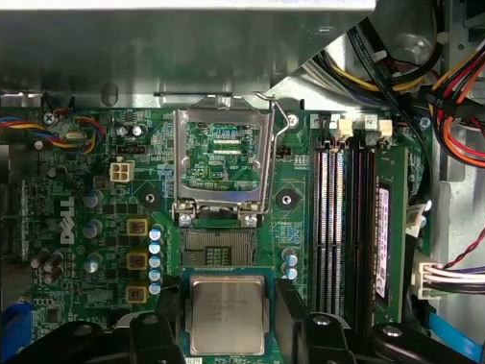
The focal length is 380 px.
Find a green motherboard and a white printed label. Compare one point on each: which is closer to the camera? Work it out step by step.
Green motherboard: at (101, 237), depth: about 21.1 cm
White printed label: at (382, 195), depth: about 18.8 cm
Comparison: 18.8 < 21.1
Closer: white printed label
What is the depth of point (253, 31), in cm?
8.2
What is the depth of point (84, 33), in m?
0.085
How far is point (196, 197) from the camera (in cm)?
20.6
